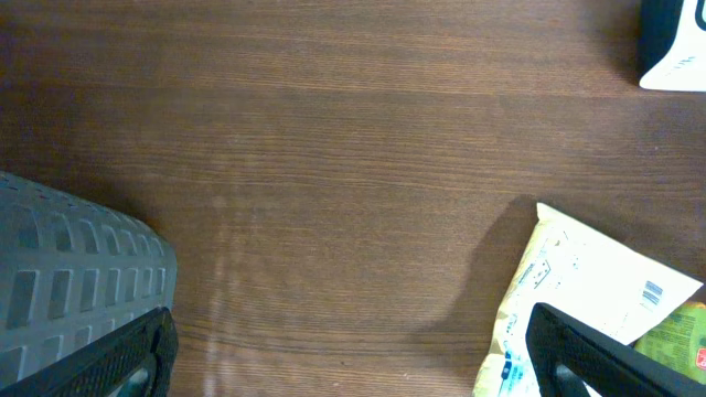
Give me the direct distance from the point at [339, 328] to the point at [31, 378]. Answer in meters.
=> 0.301 meters or so.
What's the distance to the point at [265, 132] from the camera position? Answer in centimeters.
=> Estimated at 38.1 centimeters.
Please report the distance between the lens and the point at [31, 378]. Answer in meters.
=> 0.062 meters, roughly.
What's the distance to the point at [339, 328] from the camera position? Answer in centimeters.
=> Depth: 34.6 centimeters.
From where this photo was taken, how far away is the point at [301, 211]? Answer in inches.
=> 14.4 inches.
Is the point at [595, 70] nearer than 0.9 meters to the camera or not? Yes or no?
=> Yes
